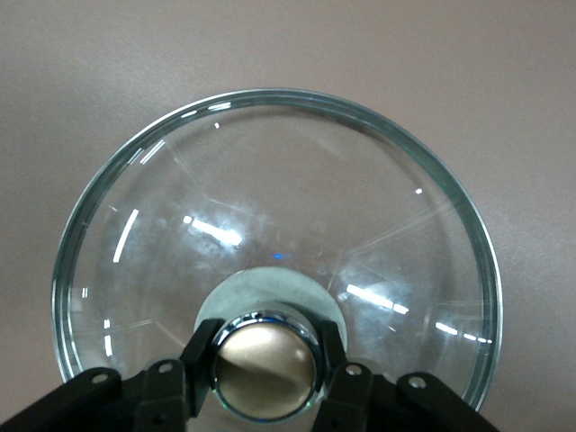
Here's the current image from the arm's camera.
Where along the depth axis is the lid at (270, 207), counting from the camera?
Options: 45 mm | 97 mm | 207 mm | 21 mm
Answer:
207 mm
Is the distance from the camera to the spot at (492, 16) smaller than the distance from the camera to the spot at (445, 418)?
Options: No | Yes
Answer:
No
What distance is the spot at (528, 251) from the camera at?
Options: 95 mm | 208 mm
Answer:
208 mm
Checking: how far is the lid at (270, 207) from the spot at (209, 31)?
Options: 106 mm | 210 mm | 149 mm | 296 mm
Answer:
106 mm
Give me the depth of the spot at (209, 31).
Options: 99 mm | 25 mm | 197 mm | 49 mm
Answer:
197 mm
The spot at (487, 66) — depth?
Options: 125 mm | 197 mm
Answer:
197 mm
